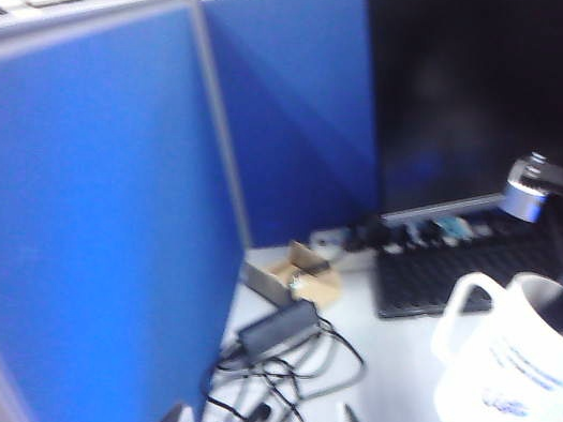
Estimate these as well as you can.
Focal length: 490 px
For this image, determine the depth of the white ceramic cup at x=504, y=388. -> 32.1 centimetres.
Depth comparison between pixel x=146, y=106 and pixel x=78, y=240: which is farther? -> The farther one is pixel x=146, y=106.
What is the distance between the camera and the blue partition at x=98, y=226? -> 39.1 centimetres.
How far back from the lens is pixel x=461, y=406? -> It's about 35.4 centimetres away.
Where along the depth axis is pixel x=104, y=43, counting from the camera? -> 43.6 centimetres.
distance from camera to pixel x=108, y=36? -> Somewhere near 44.5 centimetres.
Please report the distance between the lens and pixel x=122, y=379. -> 40.4 centimetres, roughly.
